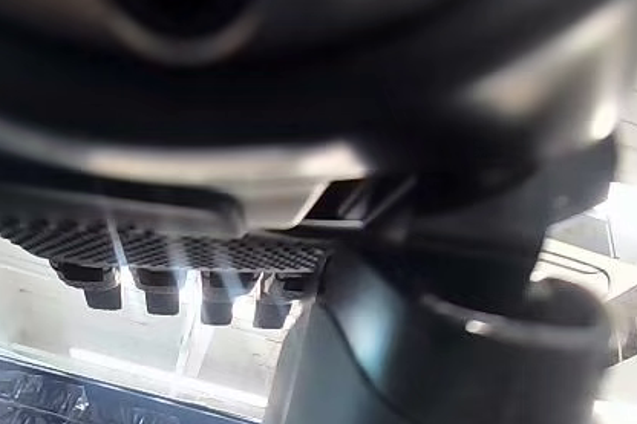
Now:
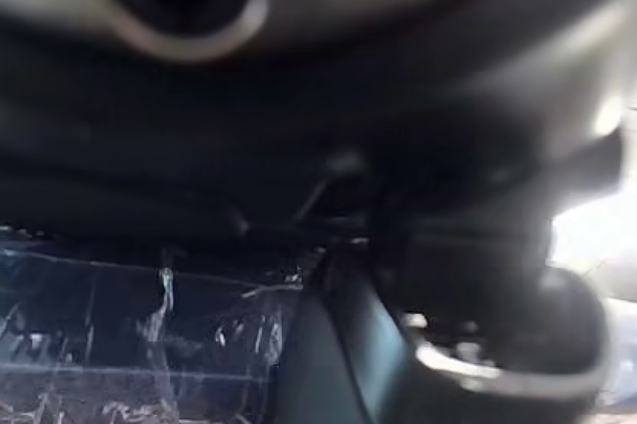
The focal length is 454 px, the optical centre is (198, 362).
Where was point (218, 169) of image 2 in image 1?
on the gripper
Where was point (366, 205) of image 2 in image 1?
on the gripper
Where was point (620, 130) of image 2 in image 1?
on the gripper
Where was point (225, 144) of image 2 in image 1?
on the gripper
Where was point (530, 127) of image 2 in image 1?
on the gripper
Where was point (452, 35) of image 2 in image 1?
on the gripper
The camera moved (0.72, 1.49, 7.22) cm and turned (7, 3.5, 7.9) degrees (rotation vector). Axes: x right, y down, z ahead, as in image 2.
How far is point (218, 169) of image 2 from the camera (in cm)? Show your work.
Match in image 1: it moves with the camera, so can't triangulate
Depth ≈ 5.5 cm
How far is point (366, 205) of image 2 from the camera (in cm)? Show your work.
Match in image 1: it moves with the camera, so can't triangulate
Depth ≈ 5.7 cm
